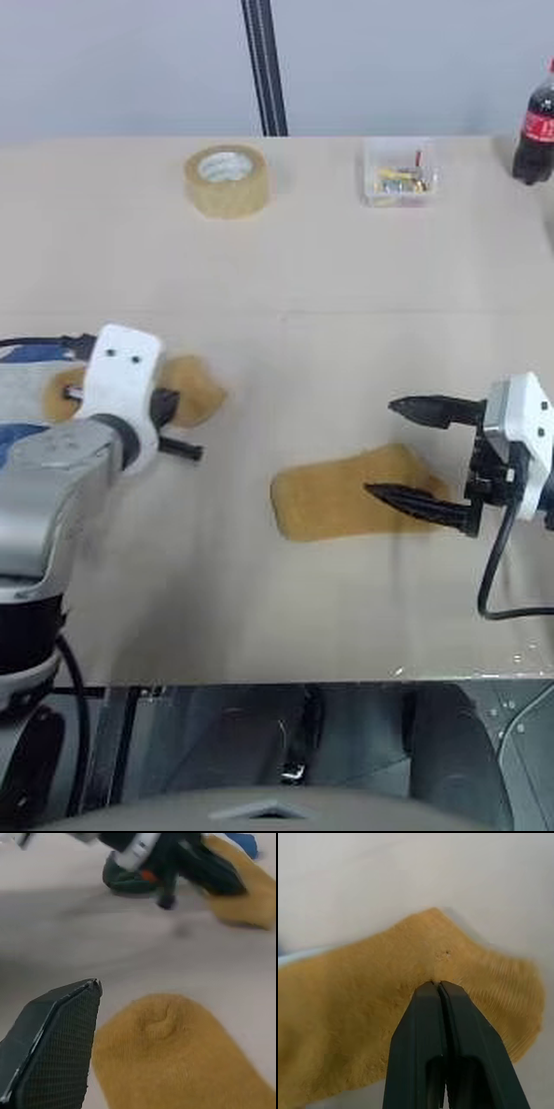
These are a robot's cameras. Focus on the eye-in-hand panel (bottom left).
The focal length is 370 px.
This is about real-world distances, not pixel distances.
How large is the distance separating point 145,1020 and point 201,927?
134mm

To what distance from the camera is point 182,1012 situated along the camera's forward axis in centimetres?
20.8

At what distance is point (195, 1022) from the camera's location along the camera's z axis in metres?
0.20

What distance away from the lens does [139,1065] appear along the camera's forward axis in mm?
189

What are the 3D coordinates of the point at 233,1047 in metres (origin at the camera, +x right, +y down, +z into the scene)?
(0.051, 0.041, 0.192)

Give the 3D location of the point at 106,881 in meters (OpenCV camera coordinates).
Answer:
(-0.032, -0.094, 0.386)

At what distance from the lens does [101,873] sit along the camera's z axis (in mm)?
430

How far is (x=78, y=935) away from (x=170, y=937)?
0.259ft

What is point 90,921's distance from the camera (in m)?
0.34

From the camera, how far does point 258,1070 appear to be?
18.9 cm

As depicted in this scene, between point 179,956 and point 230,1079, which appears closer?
point 230,1079

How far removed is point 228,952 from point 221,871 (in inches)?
2.77

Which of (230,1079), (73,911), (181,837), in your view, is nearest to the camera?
(230,1079)

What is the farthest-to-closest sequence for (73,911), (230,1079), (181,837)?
(73,911) > (181,837) > (230,1079)

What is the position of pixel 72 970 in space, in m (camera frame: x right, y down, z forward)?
(-0.048, 0.000, 0.280)

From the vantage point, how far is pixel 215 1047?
19.3 centimetres

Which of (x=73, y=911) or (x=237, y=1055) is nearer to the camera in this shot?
(x=237, y=1055)

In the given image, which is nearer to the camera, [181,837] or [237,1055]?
[237,1055]

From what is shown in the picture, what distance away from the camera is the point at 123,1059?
0.19 m

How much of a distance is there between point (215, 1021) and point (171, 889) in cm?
13.9

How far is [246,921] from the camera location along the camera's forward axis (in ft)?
0.99

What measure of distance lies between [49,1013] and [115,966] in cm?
20.1

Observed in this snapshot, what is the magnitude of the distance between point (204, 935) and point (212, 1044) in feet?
0.42
